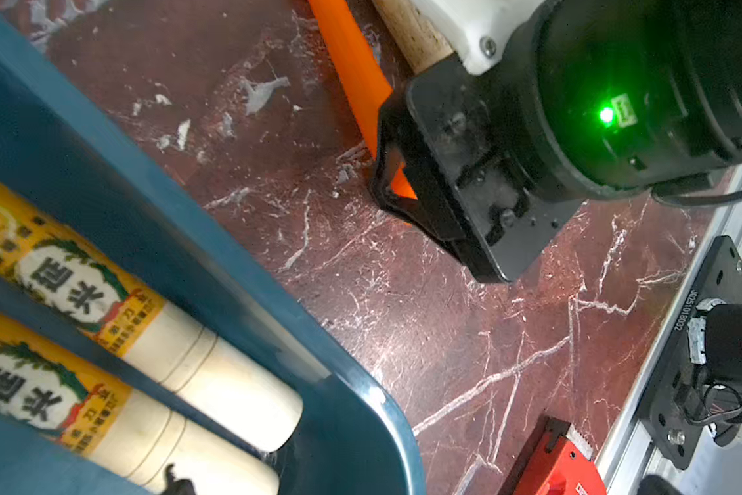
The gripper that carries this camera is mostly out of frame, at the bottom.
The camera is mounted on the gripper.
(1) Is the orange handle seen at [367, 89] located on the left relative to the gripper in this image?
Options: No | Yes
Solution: Yes
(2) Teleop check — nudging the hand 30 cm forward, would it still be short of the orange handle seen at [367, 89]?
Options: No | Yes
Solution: No
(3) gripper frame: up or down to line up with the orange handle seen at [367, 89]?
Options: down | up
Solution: up
